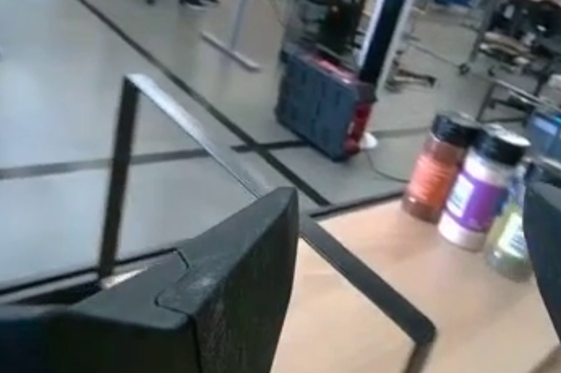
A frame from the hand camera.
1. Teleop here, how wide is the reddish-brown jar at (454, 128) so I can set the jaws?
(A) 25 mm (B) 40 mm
B
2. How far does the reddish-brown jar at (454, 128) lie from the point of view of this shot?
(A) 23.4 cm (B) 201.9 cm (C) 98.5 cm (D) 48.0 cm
D
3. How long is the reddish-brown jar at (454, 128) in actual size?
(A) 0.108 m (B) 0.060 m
A
